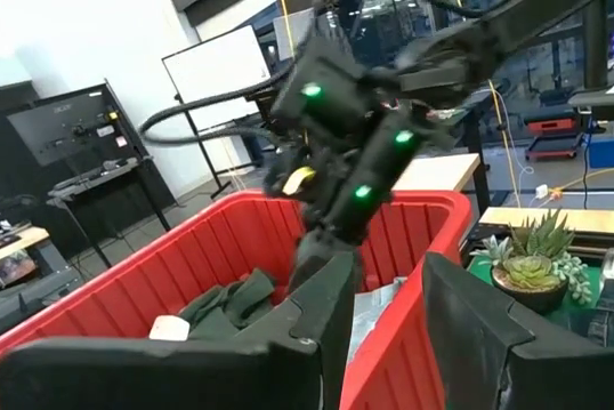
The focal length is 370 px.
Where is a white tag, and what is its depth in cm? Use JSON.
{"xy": [169, 329], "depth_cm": 49.7}
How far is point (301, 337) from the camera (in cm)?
6.0
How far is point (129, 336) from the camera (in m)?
0.499
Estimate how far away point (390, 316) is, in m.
0.287
